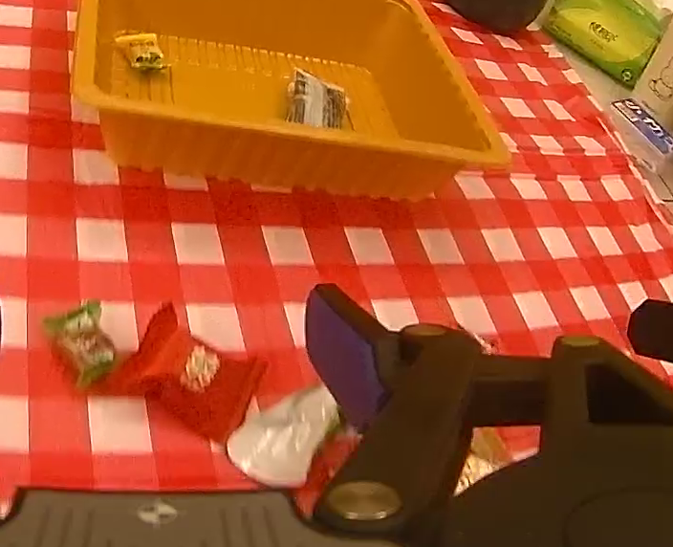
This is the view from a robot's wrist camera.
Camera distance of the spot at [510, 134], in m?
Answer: 0.60m from the camera.
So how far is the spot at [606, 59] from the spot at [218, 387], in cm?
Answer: About 65cm apart.
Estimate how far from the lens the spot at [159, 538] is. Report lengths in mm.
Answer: Estimated at 60mm.
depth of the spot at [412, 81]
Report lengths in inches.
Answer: The depth is 21in.
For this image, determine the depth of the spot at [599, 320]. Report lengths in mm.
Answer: 486mm.
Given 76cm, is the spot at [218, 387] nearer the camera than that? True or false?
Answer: True
